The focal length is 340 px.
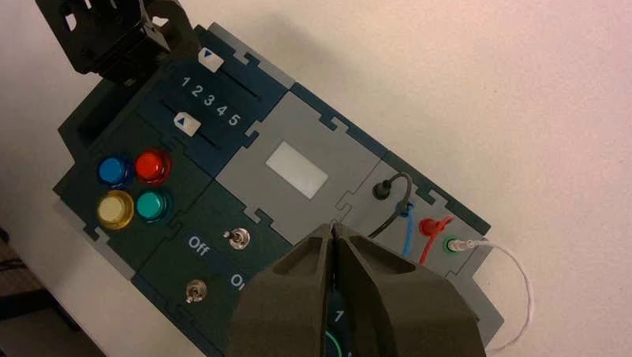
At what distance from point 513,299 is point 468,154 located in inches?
5.94

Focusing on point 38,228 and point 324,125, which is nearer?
point 324,125

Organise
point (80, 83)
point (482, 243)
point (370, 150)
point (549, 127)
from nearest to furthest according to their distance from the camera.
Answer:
point (482, 243) < point (370, 150) < point (549, 127) < point (80, 83)

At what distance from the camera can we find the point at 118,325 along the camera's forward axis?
35.1cm

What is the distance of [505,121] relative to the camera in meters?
0.357

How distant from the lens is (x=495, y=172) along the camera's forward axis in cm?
34.9

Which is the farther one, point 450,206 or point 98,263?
point 98,263

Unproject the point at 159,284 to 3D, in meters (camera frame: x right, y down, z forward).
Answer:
(-0.127, 0.086, 0.272)

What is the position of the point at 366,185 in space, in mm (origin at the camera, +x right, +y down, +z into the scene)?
(41, 6, 271)

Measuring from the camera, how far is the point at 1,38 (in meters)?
0.423

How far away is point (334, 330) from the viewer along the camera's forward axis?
0.842ft

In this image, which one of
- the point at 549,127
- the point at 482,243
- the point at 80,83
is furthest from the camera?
the point at 80,83

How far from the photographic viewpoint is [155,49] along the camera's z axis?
176mm

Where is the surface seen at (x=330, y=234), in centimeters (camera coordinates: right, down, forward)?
(0.5, 2.1, 12.7)

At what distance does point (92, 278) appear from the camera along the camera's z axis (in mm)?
362

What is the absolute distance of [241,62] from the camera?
29.5cm

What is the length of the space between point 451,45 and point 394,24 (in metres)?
0.068

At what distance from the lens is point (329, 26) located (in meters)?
0.391

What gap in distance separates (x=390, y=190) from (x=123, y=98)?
25.6cm

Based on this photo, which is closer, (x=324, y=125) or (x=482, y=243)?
(x=482, y=243)

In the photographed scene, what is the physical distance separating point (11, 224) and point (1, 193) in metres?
0.040

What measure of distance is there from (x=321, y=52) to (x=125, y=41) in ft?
0.840

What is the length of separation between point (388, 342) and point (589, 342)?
366 mm
